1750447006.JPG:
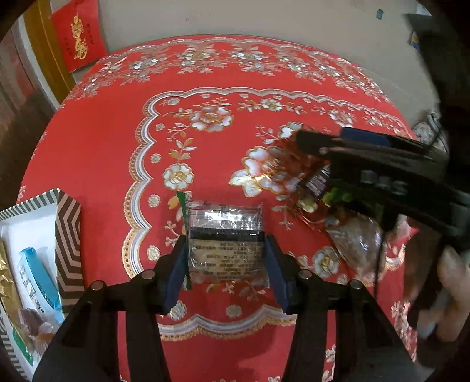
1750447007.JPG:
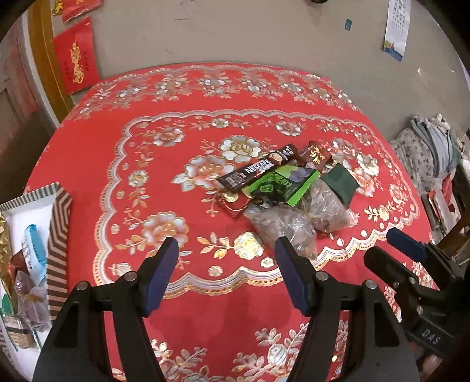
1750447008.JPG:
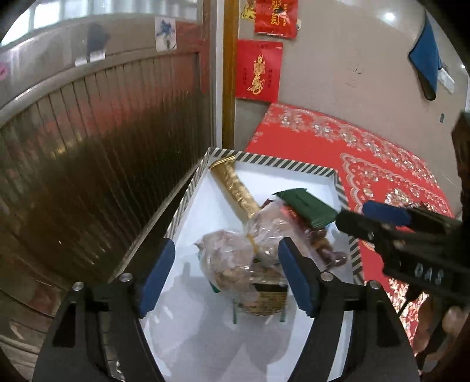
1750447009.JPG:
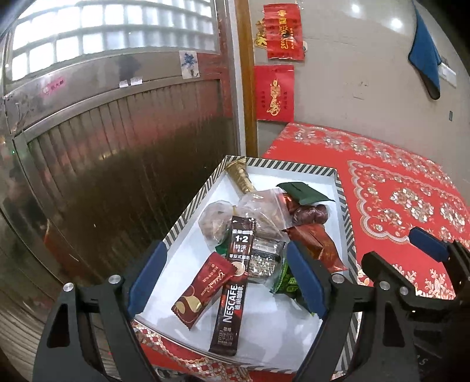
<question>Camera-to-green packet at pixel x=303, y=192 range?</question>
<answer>The camera is 22.8 centimeters from the green packet at pixel x=303, y=192.</answer>
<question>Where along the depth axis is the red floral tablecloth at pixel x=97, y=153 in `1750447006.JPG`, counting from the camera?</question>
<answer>Depth: 16.6 centimeters.</answer>
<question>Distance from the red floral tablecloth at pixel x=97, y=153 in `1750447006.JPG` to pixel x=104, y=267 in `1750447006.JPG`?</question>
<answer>That's roughly 12.7 centimeters.</answer>
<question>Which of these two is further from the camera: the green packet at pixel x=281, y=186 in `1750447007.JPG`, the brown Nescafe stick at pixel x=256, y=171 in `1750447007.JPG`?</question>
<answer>The brown Nescafe stick is further.</answer>
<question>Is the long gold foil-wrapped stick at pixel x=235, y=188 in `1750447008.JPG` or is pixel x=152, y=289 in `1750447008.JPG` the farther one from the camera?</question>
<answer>My answer is the long gold foil-wrapped stick at pixel x=235, y=188 in `1750447008.JPG`.</answer>
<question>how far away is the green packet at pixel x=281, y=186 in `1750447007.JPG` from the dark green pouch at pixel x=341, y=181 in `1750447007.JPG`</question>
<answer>Roughly 10.5 centimeters.</answer>
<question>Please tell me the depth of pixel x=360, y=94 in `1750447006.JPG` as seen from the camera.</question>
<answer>27.7 centimeters or so.</answer>
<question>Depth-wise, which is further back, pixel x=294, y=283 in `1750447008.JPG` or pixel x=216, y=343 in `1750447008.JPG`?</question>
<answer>Pixel x=216, y=343 in `1750447008.JPG` lies farther out.</answer>
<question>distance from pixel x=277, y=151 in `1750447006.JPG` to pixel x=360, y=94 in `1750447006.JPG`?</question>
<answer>About 31.9 centimeters apart.</answer>
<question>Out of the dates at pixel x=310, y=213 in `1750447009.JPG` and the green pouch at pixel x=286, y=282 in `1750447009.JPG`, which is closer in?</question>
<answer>The green pouch, it seems.</answer>
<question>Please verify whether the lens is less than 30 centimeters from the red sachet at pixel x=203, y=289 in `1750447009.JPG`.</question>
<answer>yes</answer>
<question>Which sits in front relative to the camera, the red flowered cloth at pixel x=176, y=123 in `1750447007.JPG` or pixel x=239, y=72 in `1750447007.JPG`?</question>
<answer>The red flowered cloth at pixel x=176, y=123 in `1750447007.JPG` is nearer the lens.</answer>
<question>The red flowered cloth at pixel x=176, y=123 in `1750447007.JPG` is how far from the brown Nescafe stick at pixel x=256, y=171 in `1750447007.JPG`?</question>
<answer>My estimate is 15.8 centimeters.</answer>
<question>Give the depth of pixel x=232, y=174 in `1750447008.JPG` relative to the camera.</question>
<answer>Maybe 25.1 centimeters.</answer>
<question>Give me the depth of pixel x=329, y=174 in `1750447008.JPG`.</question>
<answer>Depth: 27.2 centimeters.</answer>
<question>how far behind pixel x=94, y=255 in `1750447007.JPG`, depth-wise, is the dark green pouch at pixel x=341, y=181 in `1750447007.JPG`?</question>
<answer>I'd say 5.3 centimeters.</answer>
